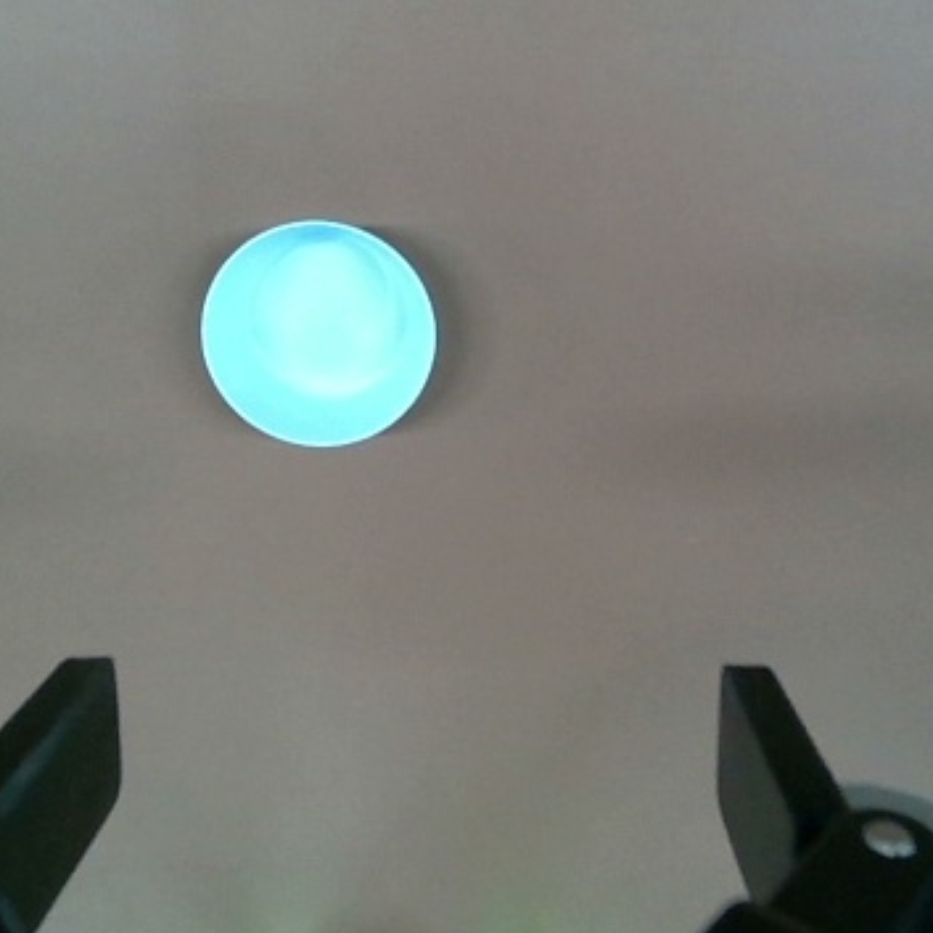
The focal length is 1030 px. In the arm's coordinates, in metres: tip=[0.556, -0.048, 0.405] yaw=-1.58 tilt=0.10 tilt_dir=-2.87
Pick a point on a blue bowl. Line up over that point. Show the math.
Blue bowl: at (315, 313)
Spot straight below the gripper: (447, 267)
Error right in the picture ≈ -0.073 m
Error up in the picture ≈ -0.024 m
Picture right, in the arm's axes = (cos(yaw), sin(yaw)) = (cos(-1.58), sin(-1.58)) = (-0.009, -1.000)
Picture up, in the arm's axes = (-sin(yaw), cos(yaw)) = (1.000, -0.009)
Move = error right * picture right + error up * picture up = -0.073 * (-0.009, -1.000) + (-0.024) * (1.000, -0.009) = (-0.023, 0.073) m
Goal = tip + move = (0.556, -0.048) + (-0.023, 0.073) = (0.533, 0.025) m
Distance to move = sqrt((-0.023)^2 + 0.073^2) = 0.077 m
Lined up already (within 0.02 m)? 0.077 >= 0.02, so no
